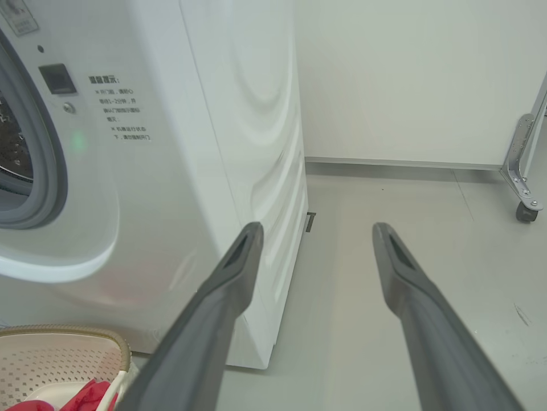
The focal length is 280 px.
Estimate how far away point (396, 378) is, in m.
0.46
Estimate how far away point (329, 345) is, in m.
0.51
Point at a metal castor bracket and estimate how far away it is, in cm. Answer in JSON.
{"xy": [530, 206], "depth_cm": 68.6}
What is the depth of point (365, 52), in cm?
68.0
